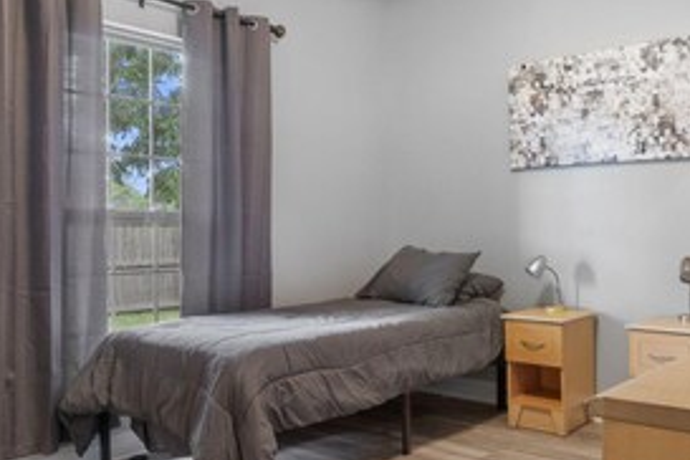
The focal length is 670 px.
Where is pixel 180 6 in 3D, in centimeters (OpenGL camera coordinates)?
(-78, 110, -339)

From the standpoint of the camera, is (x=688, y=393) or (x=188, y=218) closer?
(x=688, y=393)

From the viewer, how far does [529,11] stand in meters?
3.79

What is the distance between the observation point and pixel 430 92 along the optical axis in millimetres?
4303

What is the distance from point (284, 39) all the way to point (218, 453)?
2.43 meters

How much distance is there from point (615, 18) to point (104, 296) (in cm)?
289

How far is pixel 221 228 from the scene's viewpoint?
3.49 meters

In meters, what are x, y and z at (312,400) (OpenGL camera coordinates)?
(-0.11, -0.64, -2.56)

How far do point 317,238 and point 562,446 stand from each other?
1.84 m

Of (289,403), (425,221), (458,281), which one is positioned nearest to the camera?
(289,403)

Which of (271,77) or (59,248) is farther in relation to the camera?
(271,77)

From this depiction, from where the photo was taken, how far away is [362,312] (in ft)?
11.1

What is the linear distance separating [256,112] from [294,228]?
732mm

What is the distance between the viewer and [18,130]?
2.82 meters

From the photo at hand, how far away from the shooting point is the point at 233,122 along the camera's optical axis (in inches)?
138

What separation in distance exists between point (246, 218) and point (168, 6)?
1.11 m

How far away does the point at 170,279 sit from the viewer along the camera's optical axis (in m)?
3.45

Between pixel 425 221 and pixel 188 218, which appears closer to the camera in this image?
pixel 188 218

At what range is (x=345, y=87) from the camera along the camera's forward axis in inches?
168

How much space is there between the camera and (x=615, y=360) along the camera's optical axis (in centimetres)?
339

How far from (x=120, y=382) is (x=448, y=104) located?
254 cm

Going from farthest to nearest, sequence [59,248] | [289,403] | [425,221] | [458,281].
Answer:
1. [425,221]
2. [458,281]
3. [59,248]
4. [289,403]

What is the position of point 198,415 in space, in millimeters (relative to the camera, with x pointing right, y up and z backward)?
(-502, -660, -2458)
